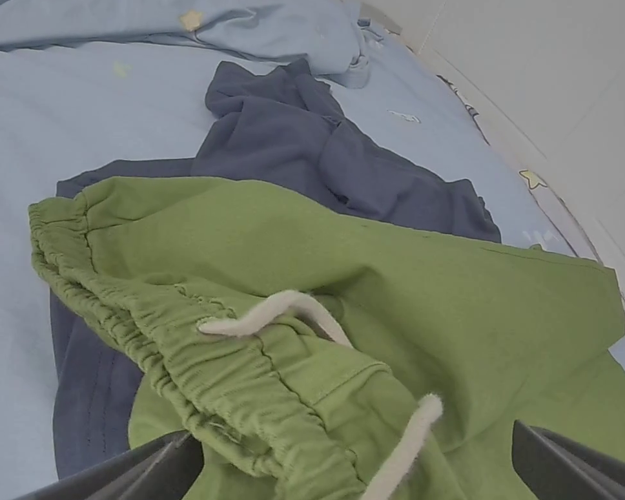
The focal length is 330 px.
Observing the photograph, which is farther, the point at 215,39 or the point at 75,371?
the point at 215,39

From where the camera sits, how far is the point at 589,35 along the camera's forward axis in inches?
14.33

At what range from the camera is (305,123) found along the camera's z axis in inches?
10.84

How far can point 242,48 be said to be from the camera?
41.7 centimetres

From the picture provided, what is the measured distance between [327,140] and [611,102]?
43.5cm

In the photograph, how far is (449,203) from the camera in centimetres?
30.6

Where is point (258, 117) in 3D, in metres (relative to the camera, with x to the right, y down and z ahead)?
(-0.045, -0.108, 0.264)

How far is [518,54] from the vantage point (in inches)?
19.89

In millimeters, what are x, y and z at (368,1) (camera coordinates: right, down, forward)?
(216, -1072, 1237)

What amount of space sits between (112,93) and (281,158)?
19.7cm

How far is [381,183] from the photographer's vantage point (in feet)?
0.925

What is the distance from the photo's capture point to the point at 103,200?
0.156 metres

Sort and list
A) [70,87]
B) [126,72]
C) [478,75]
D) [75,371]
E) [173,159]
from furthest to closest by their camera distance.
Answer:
1. [478,75]
2. [126,72]
3. [70,87]
4. [173,159]
5. [75,371]

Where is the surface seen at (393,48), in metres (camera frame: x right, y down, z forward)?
(0.185, -0.489, 0.722)

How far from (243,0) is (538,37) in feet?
1.648

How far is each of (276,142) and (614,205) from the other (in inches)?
17.78

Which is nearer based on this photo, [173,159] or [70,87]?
[173,159]

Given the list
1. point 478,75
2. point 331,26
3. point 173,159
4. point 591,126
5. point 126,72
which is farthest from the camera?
point 478,75

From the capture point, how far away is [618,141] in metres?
0.340

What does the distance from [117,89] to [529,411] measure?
0.453 meters

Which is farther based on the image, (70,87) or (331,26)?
(331,26)

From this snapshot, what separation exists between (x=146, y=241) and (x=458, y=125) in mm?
519

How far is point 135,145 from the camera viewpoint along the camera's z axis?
0.251 m
